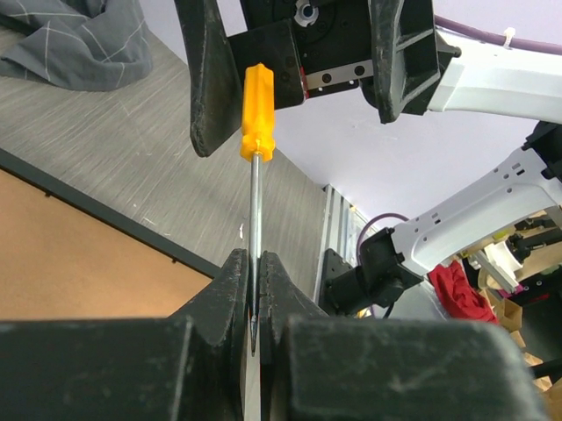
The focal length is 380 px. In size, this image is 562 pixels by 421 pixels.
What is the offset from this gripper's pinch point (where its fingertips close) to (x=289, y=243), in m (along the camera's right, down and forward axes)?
(0.024, 0.035, 0.473)

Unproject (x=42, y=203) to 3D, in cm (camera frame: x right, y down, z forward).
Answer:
(-21.9, -0.6, 33.4)

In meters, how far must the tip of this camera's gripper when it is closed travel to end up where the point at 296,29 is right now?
0.152

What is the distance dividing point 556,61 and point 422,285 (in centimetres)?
66.3

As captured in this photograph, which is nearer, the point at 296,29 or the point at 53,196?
the point at 296,29

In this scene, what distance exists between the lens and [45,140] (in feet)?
1.302

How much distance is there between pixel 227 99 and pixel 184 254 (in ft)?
0.817

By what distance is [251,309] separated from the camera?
0.109 meters

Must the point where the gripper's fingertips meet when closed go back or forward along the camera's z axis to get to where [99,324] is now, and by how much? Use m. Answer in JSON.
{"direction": "back", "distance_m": 0.116}

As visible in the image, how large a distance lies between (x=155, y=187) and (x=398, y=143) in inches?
19.94

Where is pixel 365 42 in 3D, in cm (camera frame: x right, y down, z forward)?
(4.9, -9.9, 22.6)

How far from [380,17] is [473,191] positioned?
37.8cm

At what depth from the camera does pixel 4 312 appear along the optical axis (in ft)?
0.880

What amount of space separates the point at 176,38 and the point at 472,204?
0.577m

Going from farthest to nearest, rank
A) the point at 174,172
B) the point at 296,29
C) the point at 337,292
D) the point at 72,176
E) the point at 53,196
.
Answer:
the point at 337,292
the point at 174,172
the point at 72,176
the point at 53,196
the point at 296,29

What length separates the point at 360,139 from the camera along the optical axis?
782 mm

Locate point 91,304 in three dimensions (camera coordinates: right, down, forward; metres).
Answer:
(-0.164, 0.082, 0.318)

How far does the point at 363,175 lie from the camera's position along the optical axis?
835 millimetres

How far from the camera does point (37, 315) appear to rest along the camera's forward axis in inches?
11.14

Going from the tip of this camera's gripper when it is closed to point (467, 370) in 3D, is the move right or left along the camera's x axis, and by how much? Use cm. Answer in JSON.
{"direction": "right", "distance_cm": 2.7}

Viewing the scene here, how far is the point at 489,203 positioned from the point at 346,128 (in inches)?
14.62

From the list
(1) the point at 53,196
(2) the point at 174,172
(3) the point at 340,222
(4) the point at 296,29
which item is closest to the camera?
(4) the point at 296,29

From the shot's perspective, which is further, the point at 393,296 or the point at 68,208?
the point at 393,296

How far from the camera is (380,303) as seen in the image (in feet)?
1.795

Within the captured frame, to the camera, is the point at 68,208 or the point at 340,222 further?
the point at 340,222

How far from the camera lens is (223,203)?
1.830 ft

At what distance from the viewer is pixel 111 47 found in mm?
498
